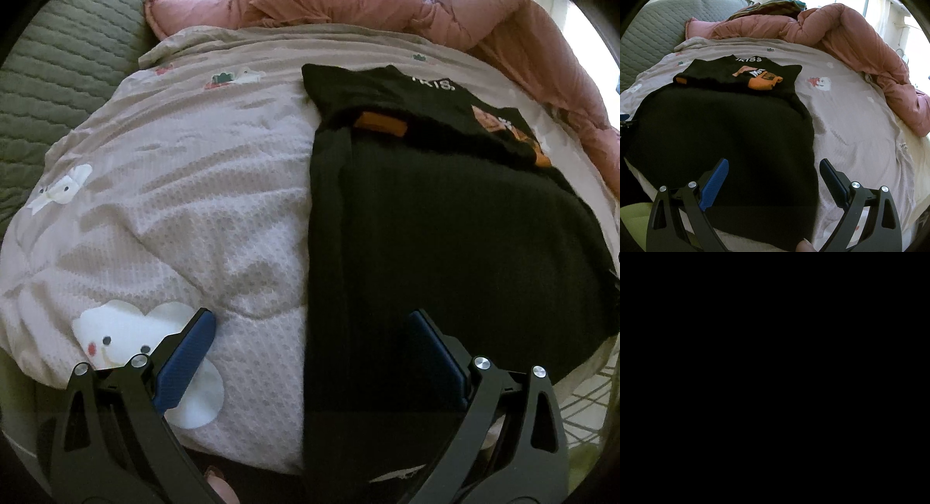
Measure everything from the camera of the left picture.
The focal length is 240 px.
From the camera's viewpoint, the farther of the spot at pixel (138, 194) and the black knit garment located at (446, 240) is the spot at pixel (138, 194).
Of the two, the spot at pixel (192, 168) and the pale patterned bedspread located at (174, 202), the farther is the spot at pixel (192, 168).
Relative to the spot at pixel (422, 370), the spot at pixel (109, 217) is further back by 4cm.
